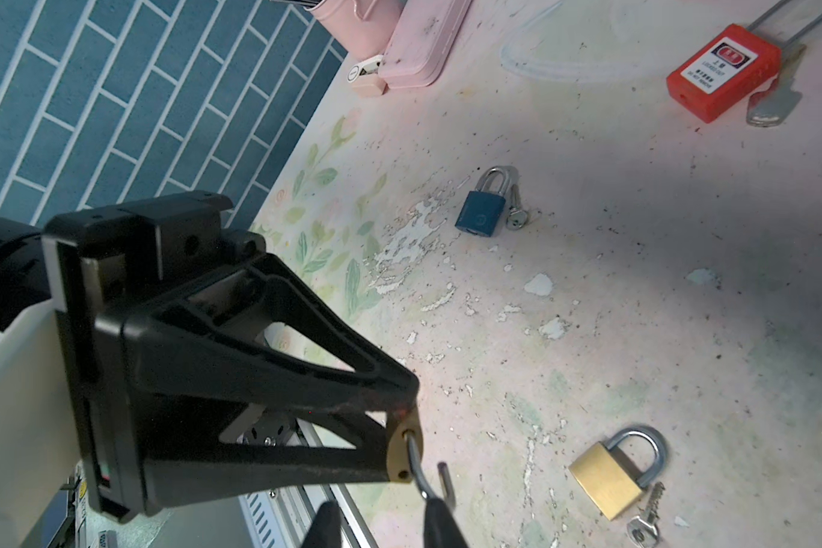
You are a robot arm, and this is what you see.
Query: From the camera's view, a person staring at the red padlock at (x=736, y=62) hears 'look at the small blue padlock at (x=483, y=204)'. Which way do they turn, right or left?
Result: left
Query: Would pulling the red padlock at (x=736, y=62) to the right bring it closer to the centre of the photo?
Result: no
